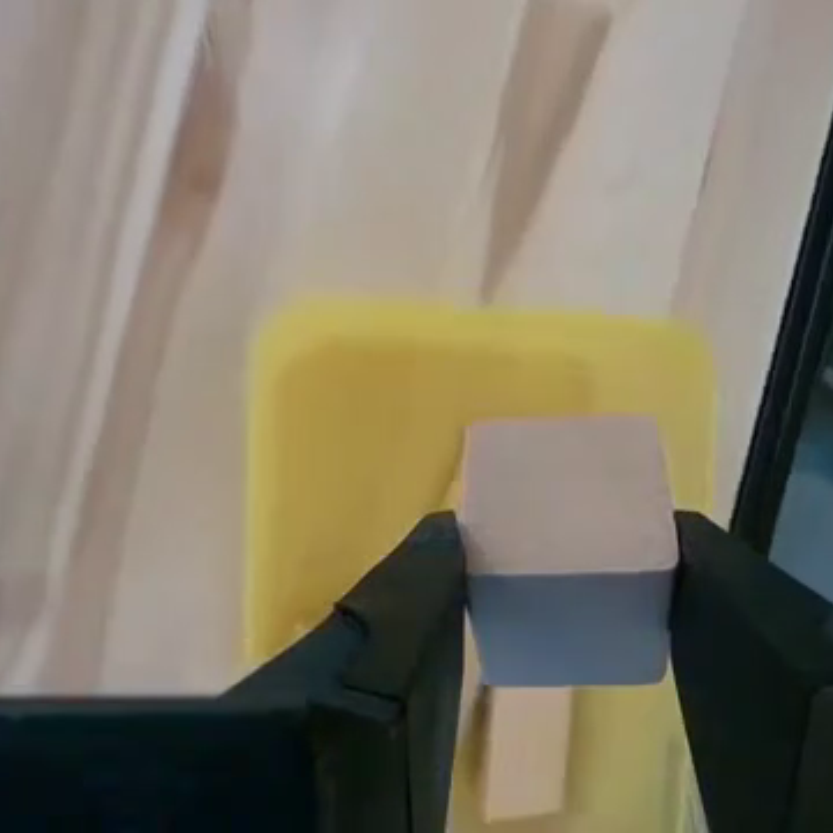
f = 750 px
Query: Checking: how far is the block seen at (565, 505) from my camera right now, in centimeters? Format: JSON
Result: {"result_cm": 9.9}
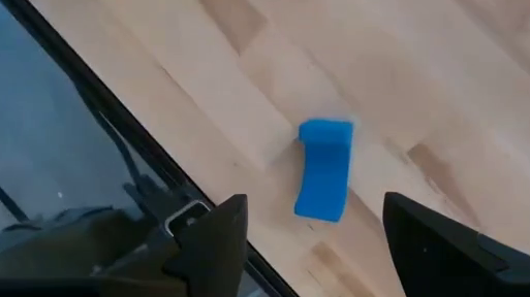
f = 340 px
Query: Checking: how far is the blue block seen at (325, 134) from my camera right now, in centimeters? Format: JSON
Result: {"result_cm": 21.2}
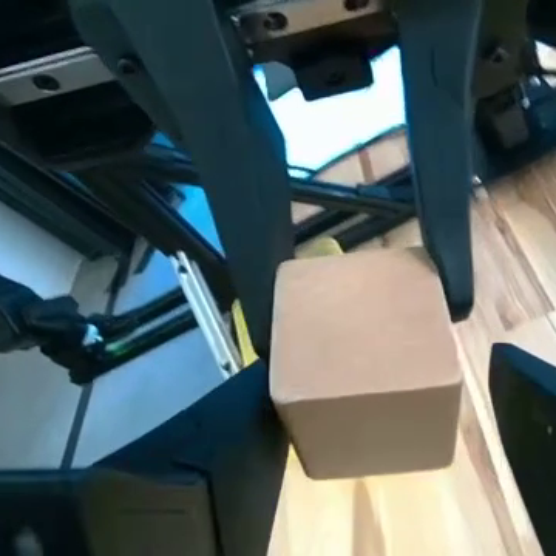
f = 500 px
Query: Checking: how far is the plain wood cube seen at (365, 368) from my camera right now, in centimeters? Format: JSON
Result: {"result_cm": 8.6}
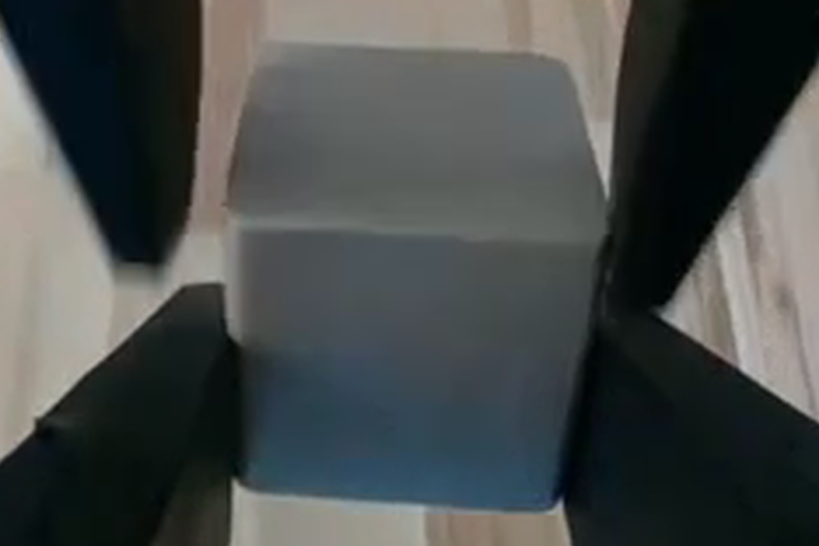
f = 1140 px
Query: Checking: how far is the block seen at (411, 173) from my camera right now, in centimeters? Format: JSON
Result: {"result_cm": 8.9}
